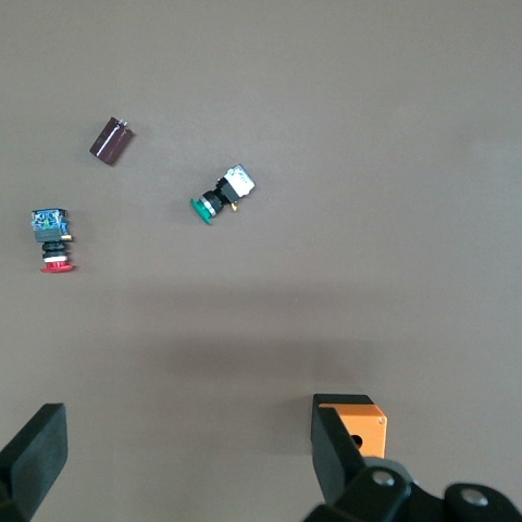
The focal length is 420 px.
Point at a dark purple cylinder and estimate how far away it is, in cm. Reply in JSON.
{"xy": [115, 135], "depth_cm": 50.9}
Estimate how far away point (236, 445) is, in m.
0.58
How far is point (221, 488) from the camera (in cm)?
58.9
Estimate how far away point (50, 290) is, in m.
0.56
